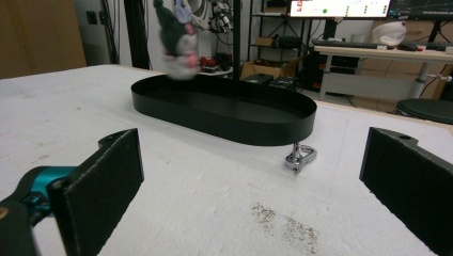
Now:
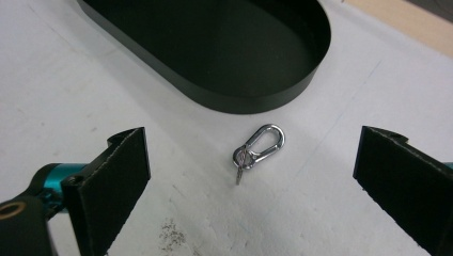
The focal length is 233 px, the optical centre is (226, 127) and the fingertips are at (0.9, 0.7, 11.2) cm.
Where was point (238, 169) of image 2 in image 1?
[293, 169]
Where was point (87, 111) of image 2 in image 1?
[159, 154]
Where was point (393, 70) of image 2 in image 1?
[359, 122]
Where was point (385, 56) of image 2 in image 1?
[349, 117]
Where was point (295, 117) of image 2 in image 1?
[314, 144]
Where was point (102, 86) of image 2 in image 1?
[166, 142]
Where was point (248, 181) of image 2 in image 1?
[304, 175]
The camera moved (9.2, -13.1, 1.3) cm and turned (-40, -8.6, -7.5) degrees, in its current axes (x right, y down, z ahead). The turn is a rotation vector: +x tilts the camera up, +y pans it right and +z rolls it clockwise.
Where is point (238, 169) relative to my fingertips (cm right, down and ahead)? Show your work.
Match in image 1: (293, 169)
Lens distortion: small
Without the rotation = (293, 169) rotated by (40, 8.6, 7.5) degrees = (350, 5)
Shift in y = 5 − 169 = -164 px
Pixels from centre = 5 − 127 = -122 px
Depth = (focal length × move down − pixels from centre × move ahead) ÷ shift = (233 × (-13.1) − (-122) × 1.3) ÷ (-164) = (-3052.3 − (-158.6)) ÷ (-164) = -2893.7 ÷ (-164) = 17.6 cm
Right of the camera = (x − centre x) × depth ÷ focal length = (238 − 226) × 17.6 ÷ 233 = 0.9 cm
Down from the camera = (y − centre y) × depth ÷ focal length = (169 − 127) × 17.6 ÷ 233 = 3.2 cm
Offset = (right, down, depth) − fingertips = (0.9, 3.2, 17.6) − (0.9, 0.7, 11.2) = (0.0, 2.5, 6.4) cm
Between the fingers? no
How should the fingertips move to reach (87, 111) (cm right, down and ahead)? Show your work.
Match in image 1: (159, 154)
Lens distortion: small
Without the rotation = (159, 154) rotated by (40, 8.6, 7.5) degrees = (196, -33)
Shift in y = -33 − 111 = -144 px
Pixels from centre = -33 − 127 = -160 px
Depth = (focal length × move down − pixels from centre × move ahead) ÷ shift = (233 × (-13.1) − (-160) × 1.3) ÷ (-144) = (-3052.3 − (-208)) ÷ (-144) = -2844.3 ÷ (-144) = 19.8 cm
Right of the camera ≈ -12.0 cm
Down from the camera ≈ -1.4 cm
Offset = (right, down, depth) − fingertips = (-12.0, -1.4, 19.8) − (0.9, 0.7, 11.2) = (-12.9, -2.1, 8.6) cm
Between the fingers? no
